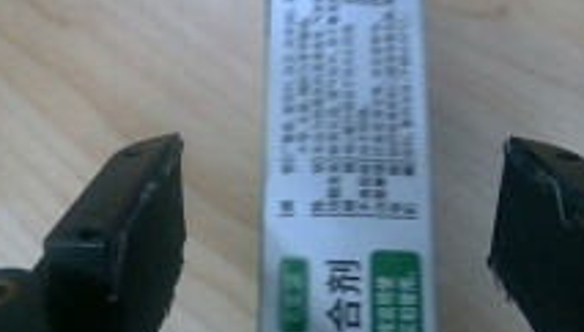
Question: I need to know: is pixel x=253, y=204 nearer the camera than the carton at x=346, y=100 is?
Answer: no

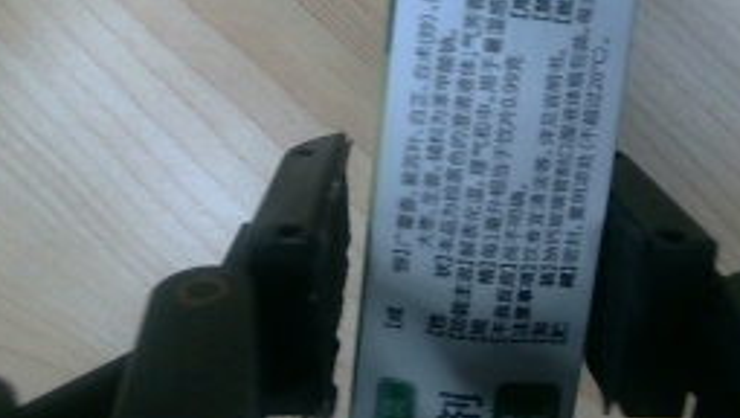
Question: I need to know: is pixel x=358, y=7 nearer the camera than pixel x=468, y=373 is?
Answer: no

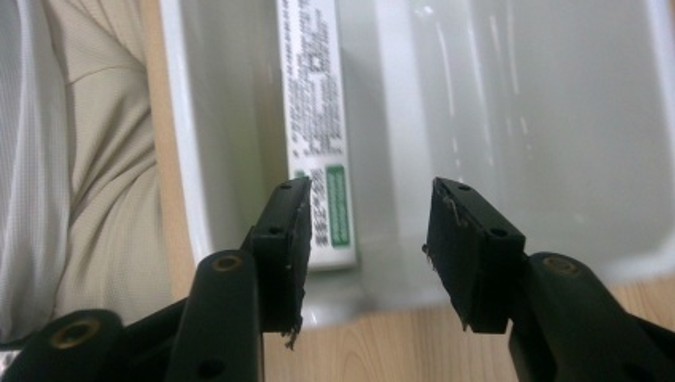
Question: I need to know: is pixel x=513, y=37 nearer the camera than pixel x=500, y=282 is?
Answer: no

